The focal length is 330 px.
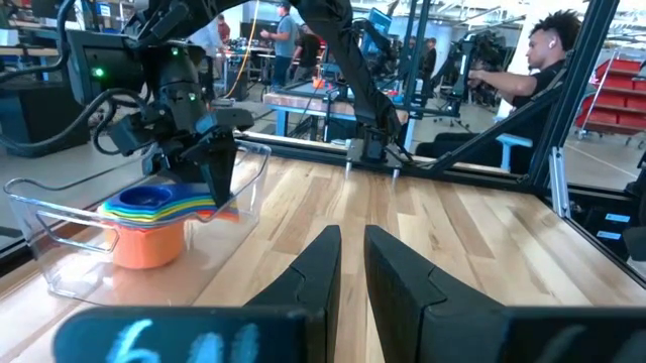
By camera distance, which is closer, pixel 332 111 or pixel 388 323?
pixel 388 323

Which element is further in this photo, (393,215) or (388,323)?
(393,215)

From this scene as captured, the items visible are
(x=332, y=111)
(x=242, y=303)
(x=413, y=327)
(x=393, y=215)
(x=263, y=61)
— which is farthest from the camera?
(x=263, y=61)

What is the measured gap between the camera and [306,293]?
62mm

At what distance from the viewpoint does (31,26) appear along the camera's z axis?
279.5 cm

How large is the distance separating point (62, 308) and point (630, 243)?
0.985m

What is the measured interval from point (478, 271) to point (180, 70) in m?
0.442

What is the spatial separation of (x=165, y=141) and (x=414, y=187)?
49.0 cm

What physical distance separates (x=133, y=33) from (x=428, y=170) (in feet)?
1.979

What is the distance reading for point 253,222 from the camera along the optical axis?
479mm

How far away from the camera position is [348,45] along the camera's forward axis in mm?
560

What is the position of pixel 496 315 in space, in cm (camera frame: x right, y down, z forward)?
(2.1, 1.6, 4.0)

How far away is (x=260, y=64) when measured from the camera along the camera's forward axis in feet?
13.366

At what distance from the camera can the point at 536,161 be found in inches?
27.27

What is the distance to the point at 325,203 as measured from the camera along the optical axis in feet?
1.865

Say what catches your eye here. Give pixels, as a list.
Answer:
- person [548, 79]

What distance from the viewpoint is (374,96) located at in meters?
0.652

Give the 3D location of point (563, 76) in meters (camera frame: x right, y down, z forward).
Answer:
(0.456, -0.208, 0.619)
